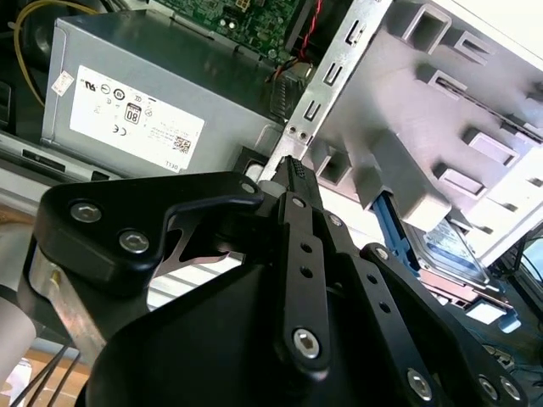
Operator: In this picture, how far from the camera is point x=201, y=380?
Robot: 5.6 centimetres.
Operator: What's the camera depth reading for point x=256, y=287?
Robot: 8.2 centimetres.
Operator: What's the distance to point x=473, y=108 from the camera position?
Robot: 34.2 centimetres.
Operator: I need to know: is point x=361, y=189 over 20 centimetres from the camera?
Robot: Yes.
